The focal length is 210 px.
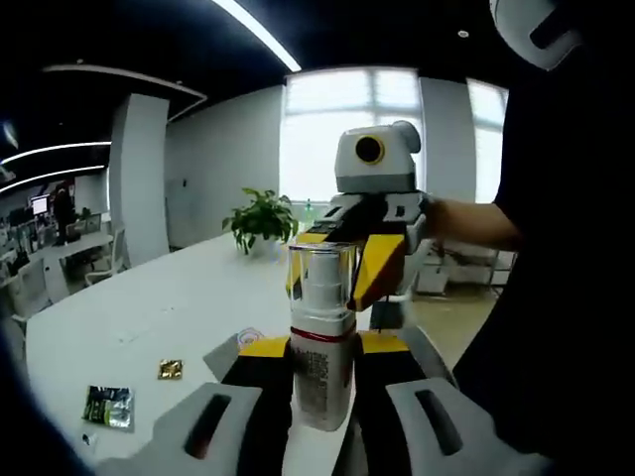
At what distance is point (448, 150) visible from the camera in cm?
194.4

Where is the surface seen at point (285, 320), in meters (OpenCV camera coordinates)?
(-0.103, 0.234, 0.555)

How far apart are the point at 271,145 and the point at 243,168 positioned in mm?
508

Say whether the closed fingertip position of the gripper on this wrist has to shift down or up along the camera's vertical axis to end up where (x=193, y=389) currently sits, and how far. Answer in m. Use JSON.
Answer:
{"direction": "down", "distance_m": 0.254}

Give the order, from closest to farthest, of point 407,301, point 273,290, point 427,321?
point 273,290 < point 407,301 < point 427,321

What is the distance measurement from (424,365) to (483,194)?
2568 mm

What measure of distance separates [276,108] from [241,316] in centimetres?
269.2

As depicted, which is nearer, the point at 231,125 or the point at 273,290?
the point at 273,290

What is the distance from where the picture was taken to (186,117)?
2.738 meters

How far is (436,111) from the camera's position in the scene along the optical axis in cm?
186.8

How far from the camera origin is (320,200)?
100.19 inches

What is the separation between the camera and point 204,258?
40.47 inches

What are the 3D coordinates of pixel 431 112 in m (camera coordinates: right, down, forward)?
(1.271, -1.458, 1.888)

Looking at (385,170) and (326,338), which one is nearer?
(326,338)

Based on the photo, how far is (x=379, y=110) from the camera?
2.093m

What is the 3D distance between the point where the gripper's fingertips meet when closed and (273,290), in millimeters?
652

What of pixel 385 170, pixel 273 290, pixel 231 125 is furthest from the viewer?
pixel 231 125

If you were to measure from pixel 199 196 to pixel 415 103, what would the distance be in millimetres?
3338

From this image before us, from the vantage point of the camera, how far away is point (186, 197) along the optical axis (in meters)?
2.989

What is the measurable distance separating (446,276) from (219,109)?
3.892 meters

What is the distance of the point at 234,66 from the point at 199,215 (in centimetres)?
237.1

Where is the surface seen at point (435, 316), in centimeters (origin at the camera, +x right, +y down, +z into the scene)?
(110.8, 77.5, 174.4)

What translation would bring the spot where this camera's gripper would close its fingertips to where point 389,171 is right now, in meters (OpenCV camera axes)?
(0.063, -0.111, 0.052)

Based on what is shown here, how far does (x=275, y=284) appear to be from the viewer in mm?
783

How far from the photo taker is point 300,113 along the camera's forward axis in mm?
2349

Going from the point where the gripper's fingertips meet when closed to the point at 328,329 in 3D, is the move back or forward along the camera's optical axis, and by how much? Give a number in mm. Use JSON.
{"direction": "back", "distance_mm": 35}

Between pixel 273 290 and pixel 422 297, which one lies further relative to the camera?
pixel 422 297
